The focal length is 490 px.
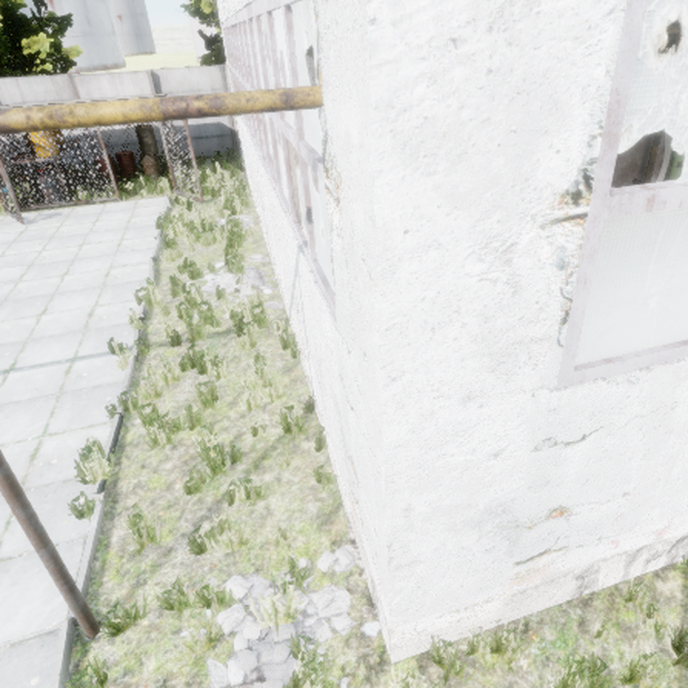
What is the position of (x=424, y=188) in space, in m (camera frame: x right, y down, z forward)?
(0.38, -0.74, 2.26)

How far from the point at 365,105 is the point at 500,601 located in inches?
169

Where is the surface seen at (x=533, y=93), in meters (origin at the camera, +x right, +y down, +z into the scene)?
(0.87, -1.15, 2.13)

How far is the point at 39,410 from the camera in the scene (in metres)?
7.87

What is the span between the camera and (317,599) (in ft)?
16.4

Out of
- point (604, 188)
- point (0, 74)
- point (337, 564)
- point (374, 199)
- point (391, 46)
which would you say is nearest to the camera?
point (391, 46)

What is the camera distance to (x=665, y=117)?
910 cm

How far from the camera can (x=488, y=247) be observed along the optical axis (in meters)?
2.51

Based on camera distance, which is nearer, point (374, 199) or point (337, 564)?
point (374, 199)

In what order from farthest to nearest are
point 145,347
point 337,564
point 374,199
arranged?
point 145,347, point 337,564, point 374,199

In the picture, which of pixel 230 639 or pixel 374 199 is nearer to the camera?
pixel 374 199

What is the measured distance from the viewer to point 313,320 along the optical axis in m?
5.57

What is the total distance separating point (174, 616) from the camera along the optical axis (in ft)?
15.9

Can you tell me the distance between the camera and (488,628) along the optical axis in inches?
185

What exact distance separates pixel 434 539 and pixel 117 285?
10021 mm

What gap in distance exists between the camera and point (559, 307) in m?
2.85

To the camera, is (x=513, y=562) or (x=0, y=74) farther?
(x=0, y=74)

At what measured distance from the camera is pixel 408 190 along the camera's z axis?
88.3 inches

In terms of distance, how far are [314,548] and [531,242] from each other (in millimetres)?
4242

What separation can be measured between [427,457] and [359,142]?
6.60ft

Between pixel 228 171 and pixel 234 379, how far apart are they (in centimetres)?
1429

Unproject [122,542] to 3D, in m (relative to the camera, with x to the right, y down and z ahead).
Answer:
(-2.44, 2.17, 5.80)

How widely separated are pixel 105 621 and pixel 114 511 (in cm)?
162
